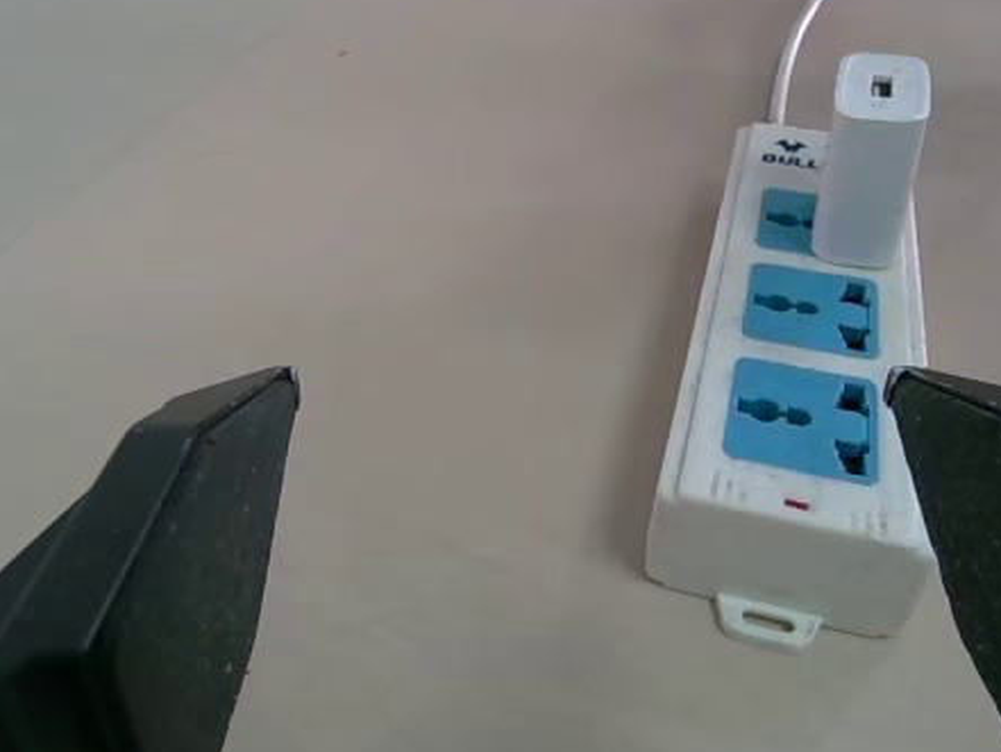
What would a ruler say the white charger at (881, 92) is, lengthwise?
5.4 cm
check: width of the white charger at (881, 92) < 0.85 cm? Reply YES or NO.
NO
